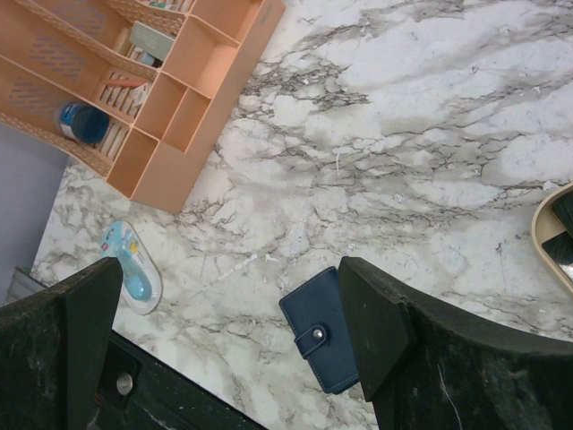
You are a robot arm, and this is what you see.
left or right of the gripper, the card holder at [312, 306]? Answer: right
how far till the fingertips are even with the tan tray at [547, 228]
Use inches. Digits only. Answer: 4.4
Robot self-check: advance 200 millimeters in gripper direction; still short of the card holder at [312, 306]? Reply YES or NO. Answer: NO
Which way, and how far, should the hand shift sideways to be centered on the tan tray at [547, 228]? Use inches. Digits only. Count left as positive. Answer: -10.1
